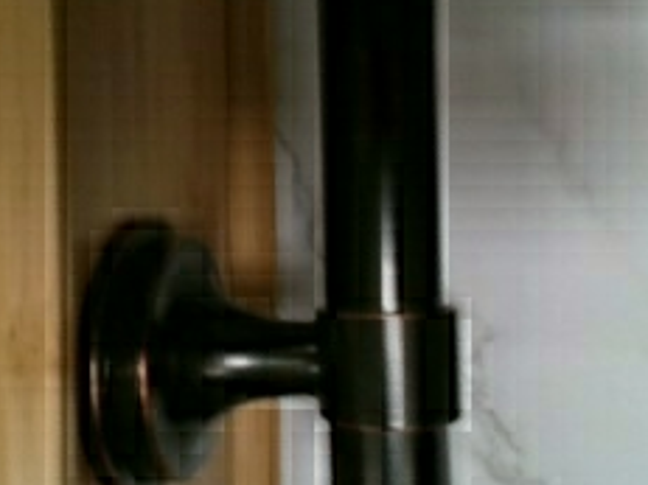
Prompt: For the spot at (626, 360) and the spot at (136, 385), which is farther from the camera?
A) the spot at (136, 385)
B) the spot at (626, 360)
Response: B

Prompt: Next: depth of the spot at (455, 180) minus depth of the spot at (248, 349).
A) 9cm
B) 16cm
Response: A

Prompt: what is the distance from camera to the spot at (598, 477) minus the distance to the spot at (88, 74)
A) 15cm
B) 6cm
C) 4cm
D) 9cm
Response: D

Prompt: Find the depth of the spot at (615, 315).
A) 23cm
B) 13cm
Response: A

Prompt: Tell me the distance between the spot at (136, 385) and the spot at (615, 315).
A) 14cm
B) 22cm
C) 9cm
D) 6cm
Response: A

